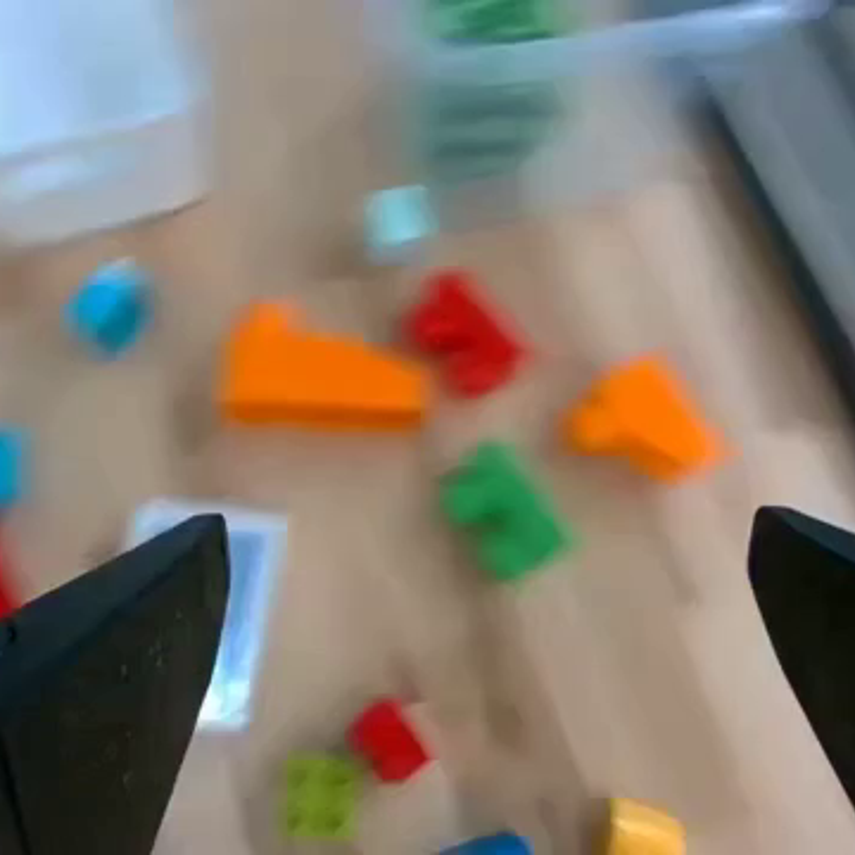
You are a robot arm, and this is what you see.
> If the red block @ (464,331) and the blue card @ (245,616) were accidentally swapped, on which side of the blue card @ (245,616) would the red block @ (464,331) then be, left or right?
Left.
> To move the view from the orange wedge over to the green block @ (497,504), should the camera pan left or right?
Right.
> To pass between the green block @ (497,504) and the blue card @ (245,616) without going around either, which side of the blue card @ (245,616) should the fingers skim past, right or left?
Right.
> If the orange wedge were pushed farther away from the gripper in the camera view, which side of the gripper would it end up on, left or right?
Left.
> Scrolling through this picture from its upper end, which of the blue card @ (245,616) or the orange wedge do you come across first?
The orange wedge.
